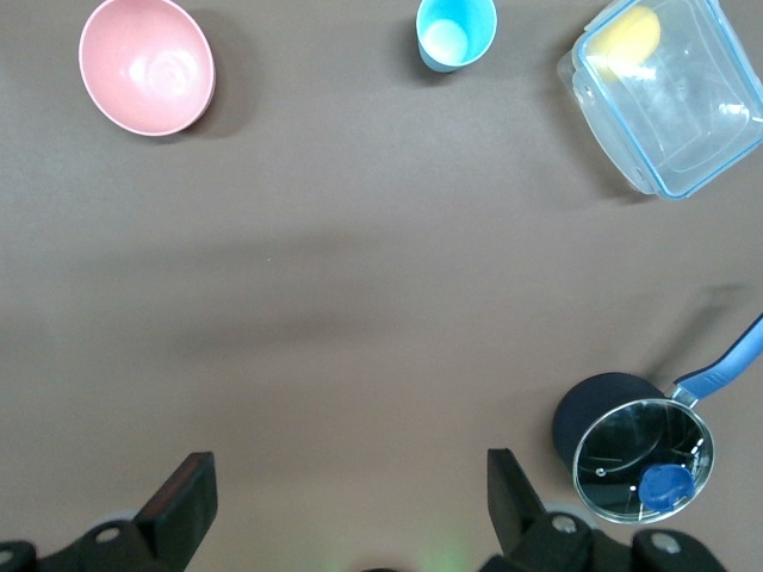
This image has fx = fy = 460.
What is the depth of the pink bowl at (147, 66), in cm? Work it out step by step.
Physical span ≈ 13.7 cm
Opposite edges: (80, 67), (213, 67)
Span in the image = 213 - 80 = 133 px
Depth = focal length · physical span / span in the image = 460 · 13.7 / 133 = 47.4 cm
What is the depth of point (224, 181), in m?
0.55
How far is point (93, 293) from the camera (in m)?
0.57
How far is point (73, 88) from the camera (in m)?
0.52
